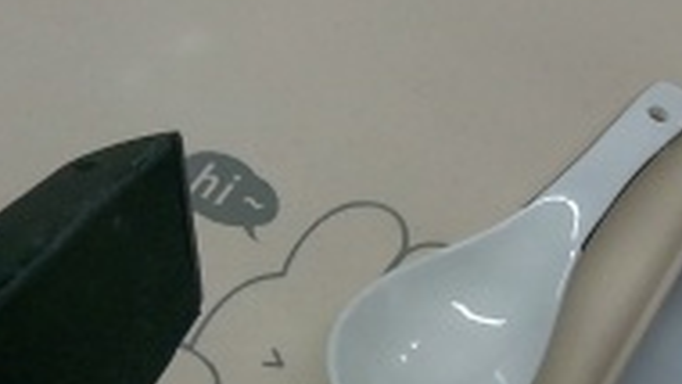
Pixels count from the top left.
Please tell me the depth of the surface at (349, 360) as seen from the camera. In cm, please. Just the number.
17.3
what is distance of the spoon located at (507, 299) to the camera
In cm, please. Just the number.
18.6
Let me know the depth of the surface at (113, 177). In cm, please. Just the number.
8.3
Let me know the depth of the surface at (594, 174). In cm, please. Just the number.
20.1
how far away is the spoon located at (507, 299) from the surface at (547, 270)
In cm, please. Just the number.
1.2
